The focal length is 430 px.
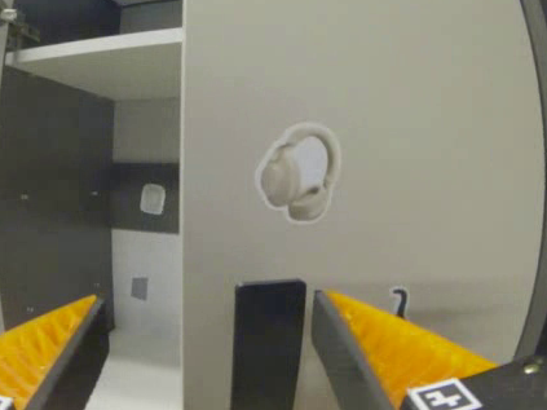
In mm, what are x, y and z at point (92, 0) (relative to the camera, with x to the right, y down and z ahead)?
(-253, -324, 479)

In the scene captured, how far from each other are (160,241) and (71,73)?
328 mm

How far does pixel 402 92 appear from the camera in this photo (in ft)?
0.711

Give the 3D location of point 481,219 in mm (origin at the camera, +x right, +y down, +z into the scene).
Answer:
(132, 16, 242)

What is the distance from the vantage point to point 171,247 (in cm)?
63.6

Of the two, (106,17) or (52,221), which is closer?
(52,221)

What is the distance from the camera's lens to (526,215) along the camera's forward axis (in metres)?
0.254

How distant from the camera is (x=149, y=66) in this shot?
1.346 ft

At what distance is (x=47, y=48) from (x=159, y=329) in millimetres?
510

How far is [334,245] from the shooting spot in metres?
0.215

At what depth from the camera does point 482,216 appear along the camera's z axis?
9.53 inches

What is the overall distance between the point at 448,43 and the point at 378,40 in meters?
0.053

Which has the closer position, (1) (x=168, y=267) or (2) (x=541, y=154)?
(2) (x=541, y=154)

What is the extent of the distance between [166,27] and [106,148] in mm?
240

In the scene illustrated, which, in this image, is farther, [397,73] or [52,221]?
[52,221]

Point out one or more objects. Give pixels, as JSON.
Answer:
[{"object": "headphone sticker", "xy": [299, 172]}]

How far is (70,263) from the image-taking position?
1.655ft

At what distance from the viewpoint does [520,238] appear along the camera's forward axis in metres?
0.254
